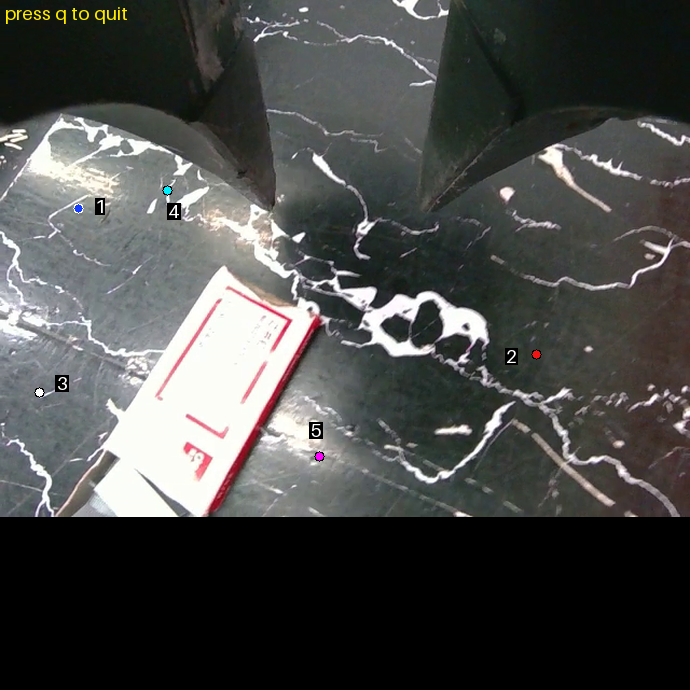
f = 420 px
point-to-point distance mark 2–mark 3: 174 mm.
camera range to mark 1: 171 mm.
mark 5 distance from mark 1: 137 mm.
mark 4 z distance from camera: 172 mm.
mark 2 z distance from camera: 144 mm.
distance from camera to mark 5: 135 mm.
